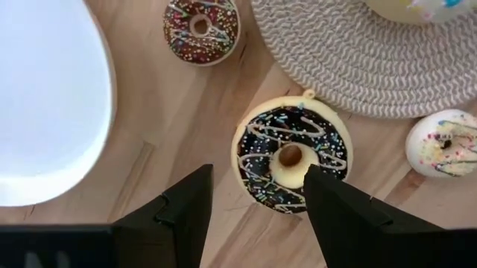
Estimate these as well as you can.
Q: What's the fingertip-to-target distance if the target is the white plate at (45, 97)? Roughly is fine. Tell me briefly.
A: Distance from the fingertips to the white plate at (45, 97): 0.16m.
Q: What's the fingertip-to-target distance if the target is the chocolate-iced donut at (293, 157)? Roughly is fine. Tell me briefly.
A: Distance from the fingertips to the chocolate-iced donut at (293, 157): 0.07m.
Q: What's the fingertip-to-target distance if the target is the smaller chocolate sprinkled donut at (201, 27)? Roughly is fine. Reply in plain English.
A: Distance from the fingertips to the smaller chocolate sprinkled donut at (201, 27): 0.10m.
